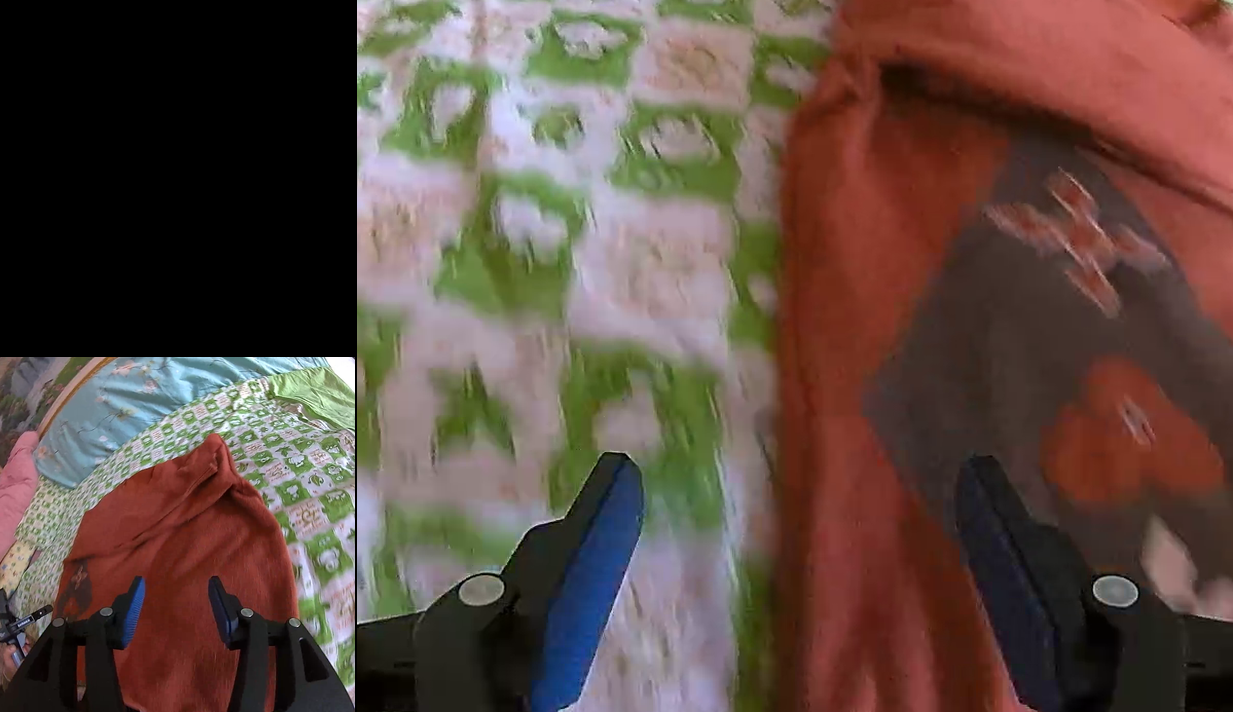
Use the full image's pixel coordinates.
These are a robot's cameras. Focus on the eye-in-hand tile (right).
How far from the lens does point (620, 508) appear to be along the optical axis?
10.5 centimetres

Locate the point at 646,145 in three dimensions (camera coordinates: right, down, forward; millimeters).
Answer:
(-47, -65, 188)

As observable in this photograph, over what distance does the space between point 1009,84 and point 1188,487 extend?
0.151m

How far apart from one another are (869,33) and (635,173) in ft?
0.323

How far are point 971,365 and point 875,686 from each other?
8.6cm

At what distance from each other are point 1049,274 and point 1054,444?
5.8cm

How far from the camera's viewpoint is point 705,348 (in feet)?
0.519

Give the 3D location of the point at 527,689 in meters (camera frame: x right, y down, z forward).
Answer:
(-0.032, 0.041, 0.064)

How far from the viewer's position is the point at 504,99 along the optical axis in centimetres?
18.2

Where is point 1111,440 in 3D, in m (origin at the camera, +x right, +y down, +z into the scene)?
(0.090, 0.026, 0.164)

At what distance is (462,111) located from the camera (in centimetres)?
17.6

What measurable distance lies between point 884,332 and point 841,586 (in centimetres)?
6.6

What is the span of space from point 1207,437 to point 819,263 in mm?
136

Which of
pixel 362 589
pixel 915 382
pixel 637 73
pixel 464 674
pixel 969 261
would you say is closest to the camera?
pixel 464 674

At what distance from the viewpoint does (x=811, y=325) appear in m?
0.160

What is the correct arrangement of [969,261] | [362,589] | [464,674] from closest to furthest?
[464,674] < [362,589] < [969,261]

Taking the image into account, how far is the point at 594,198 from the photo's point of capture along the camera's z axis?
0.172 meters

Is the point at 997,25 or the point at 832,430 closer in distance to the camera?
the point at 832,430

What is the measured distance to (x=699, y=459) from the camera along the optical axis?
0.471 ft

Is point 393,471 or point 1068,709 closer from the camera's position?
point 1068,709

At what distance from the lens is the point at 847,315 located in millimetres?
162

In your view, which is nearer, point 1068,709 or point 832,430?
point 1068,709

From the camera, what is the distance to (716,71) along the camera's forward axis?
0.212 meters
